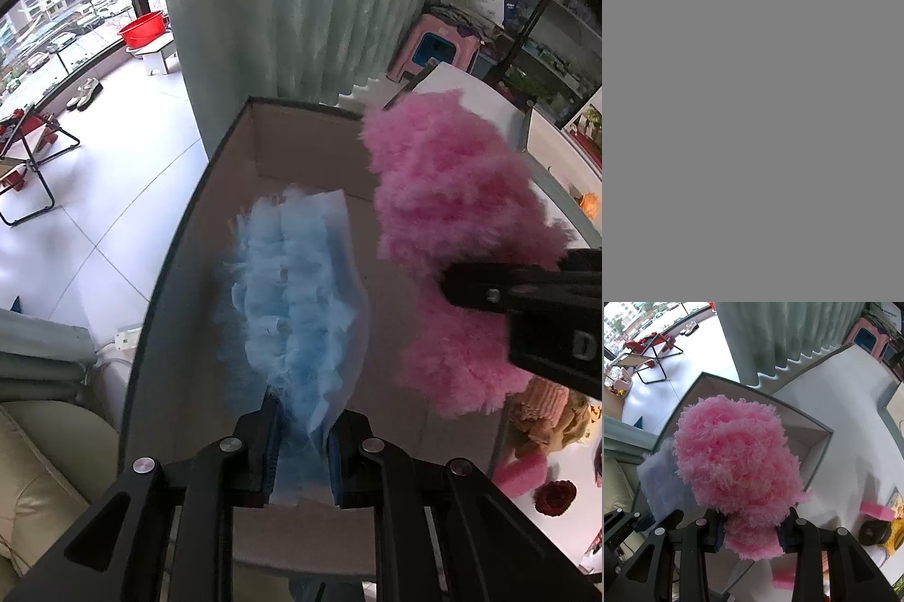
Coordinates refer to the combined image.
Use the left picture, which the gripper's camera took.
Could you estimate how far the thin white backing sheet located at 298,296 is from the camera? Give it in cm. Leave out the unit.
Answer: 11.4
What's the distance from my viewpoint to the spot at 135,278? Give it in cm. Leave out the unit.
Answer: 76.6
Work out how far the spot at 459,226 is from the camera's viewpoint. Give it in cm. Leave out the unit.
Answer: 8.1
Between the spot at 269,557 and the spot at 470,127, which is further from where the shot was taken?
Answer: spot at 269,557
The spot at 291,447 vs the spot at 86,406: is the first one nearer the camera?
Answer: Yes.
